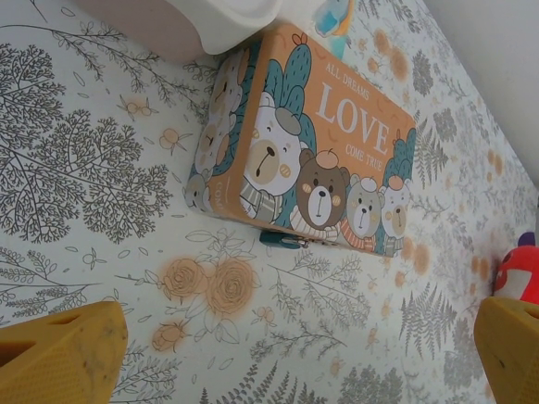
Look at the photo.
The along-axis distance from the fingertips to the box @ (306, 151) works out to 16 cm.
